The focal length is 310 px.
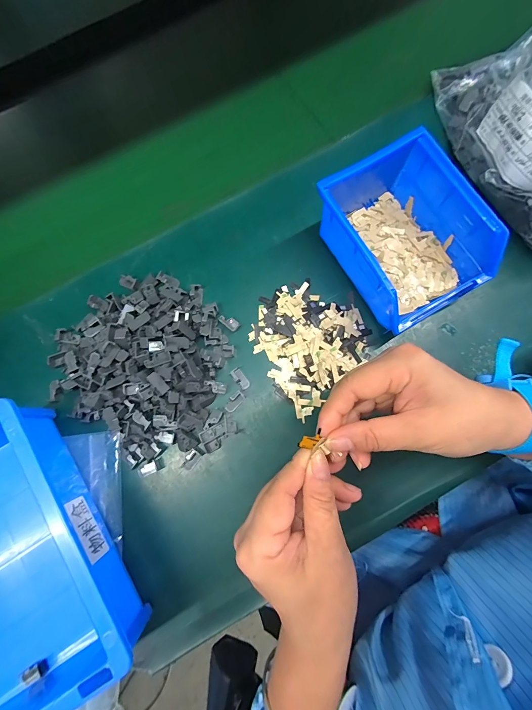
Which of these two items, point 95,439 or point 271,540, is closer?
point 271,540

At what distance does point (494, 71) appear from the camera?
308 millimetres

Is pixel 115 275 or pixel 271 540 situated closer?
pixel 271 540

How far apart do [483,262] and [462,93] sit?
207mm

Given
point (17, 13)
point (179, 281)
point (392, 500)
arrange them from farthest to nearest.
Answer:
point (17, 13)
point (179, 281)
point (392, 500)

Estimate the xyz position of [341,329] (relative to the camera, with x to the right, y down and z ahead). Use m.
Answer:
(0.072, -0.024, 0.292)

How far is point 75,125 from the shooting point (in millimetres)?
768

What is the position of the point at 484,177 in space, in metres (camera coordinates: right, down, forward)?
(0.215, -0.174, 0.301)

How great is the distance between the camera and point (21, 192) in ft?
2.434

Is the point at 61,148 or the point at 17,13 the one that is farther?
the point at 61,148

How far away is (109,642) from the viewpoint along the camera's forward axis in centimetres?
19.9

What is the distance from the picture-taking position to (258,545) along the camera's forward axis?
0.166 metres

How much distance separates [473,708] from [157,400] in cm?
27.2

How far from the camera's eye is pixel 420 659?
19.6 centimetres

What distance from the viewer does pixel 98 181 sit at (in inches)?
24.76

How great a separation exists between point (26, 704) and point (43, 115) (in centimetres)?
101.8

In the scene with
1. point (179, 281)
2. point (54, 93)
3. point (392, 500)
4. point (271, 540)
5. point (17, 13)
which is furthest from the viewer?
point (54, 93)

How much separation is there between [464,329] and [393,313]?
0.103 m

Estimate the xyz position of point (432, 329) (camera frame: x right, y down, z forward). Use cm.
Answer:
(16.4, -2.5, 30.2)

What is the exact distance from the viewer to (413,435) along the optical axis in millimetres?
176

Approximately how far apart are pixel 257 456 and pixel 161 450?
89mm

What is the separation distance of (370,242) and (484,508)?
11.48 inches

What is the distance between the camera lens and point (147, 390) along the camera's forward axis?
274 millimetres
